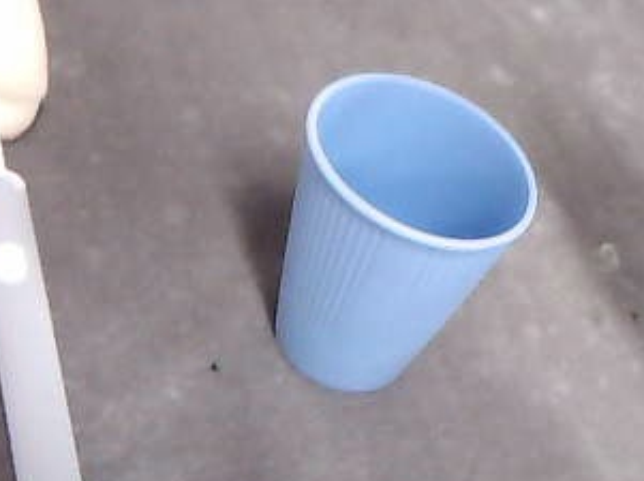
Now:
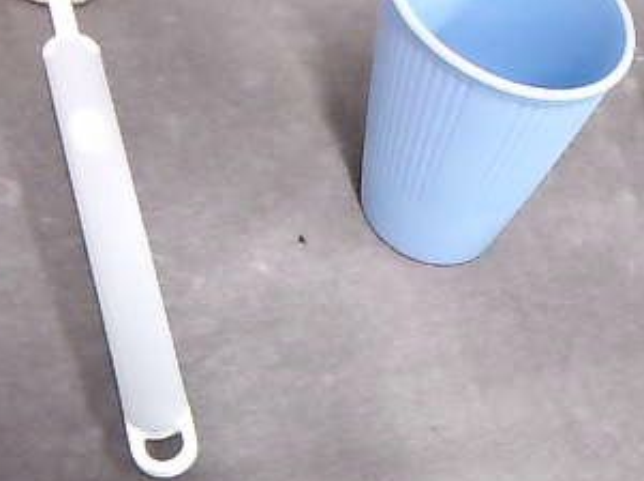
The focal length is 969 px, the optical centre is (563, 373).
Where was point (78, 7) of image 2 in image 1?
[7, 143]
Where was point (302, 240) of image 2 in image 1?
[215, 368]
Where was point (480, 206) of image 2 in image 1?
[390, 339]
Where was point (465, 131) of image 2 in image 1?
[377, 272]
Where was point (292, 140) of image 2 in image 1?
[210, 272]
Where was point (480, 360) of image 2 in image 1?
out of view
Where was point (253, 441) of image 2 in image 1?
out of view
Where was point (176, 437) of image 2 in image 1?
out of view
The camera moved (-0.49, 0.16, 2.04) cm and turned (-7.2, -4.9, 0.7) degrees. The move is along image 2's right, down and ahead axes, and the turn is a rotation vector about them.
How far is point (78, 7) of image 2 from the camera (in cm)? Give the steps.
In image 1: (7, 143)
Lens distortion: small
Corrected for the turn = (7, 143) rotated by (7.2, 4.9, -0.7) degrees = (91, 30)
Disparity in y = 30 − 7 = 23 px
Pixels from centre = 30 − 373 = -343 px
Depth = (focal length × move down − pixels from centre × move ahead) ÷ disparity = (969 × 0.16 − (-343) × 2.04) ÷ 23 = (155.04 − (-699.72)) ÷ 23 = 854.76 ÷ 23 = 37.2 cm
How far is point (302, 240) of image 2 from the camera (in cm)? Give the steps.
In image 1: (215, 368)
Lens distortion: small
Corrected for the turn = (215, 368) rotated by (7.2, 4.9, -0.7) degrees = (303, 251)
Disparity in y = 251 − 240 = 11 px
Pixels from centre = 251 − 373 = -122 px
Depth = (focal length × move down − pixels from centre × move ahead) ÷ disparity = (969 × 0.16 − (-122) × 2.04) ÷ 11 = (155.04 − (-248.88)) ÷ 11 = 403.92 ÷ 11 = 36.7 cm
